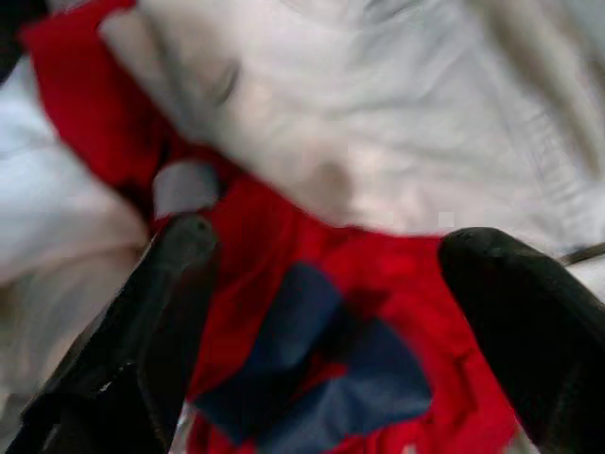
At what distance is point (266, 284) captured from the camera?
0.479ft

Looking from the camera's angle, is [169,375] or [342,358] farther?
[342,358]

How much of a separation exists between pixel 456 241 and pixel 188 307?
6.5cm

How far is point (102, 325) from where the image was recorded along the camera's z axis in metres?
0.06

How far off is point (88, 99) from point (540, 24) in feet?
0.69

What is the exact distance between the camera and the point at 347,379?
0.414ft

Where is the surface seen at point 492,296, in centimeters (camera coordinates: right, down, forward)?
(4.2, 1.7, 8.0)

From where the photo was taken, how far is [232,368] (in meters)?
0.14

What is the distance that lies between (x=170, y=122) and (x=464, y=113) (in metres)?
0.14

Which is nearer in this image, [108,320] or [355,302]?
[108,320]

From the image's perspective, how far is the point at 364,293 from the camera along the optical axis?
16.2 cm

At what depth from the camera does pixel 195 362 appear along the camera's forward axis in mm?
81

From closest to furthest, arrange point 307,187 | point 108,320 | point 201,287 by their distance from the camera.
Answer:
point 108,320
point 201,287
point 307,187

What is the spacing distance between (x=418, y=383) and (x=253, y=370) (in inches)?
2.29

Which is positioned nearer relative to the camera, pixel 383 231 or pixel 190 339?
pixel 190 339

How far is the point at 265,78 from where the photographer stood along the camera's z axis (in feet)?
0.56

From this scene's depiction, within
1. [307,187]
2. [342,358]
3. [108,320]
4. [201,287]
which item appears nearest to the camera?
[108,320]

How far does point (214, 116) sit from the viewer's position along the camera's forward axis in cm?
16.2

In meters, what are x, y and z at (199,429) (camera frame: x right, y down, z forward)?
(-0.036, 0.076, 0.135)

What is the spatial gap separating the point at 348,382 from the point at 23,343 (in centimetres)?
12.6

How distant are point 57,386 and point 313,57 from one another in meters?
0.17

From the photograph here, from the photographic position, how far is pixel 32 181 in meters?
0.14

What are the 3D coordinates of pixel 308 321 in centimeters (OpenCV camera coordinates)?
(0.3, 3.8, 13.9)
